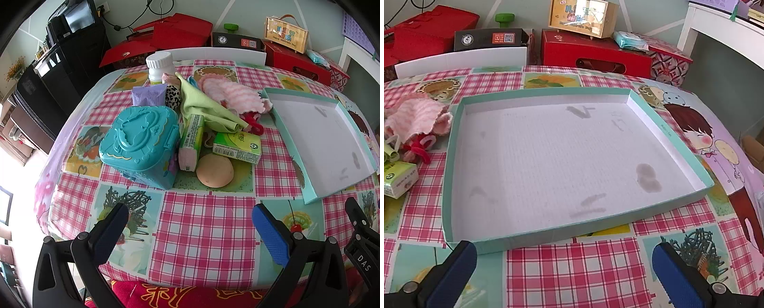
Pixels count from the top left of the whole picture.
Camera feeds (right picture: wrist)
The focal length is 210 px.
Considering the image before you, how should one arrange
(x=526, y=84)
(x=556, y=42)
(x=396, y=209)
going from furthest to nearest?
(x=556, y=42)
(x=526, y=84)
(x=396, y=209)

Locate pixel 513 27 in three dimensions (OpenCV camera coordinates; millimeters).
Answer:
(-224, -504, 693)

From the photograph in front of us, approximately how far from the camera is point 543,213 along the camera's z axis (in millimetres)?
195

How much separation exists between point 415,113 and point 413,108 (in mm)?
20

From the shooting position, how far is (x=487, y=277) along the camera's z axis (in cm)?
14.2

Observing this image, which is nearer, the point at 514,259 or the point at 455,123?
the point at 514,259

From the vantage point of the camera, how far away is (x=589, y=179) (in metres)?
0.236

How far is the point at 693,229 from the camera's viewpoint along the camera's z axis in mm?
204

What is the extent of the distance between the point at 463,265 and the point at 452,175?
15.7 cm

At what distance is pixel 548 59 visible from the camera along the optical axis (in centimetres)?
54.4

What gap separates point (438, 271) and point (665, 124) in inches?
12.84

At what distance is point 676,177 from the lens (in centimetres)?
25.8

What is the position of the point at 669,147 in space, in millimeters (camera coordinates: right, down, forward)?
(143, -13, 295)

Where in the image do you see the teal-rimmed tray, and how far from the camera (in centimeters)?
(669,141), 29.6 centimeters

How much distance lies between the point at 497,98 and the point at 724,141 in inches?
16.80

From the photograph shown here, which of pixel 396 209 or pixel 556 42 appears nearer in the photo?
pixel 396 209

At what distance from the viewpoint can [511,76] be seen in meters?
0.417

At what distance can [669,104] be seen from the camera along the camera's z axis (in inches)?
16.95
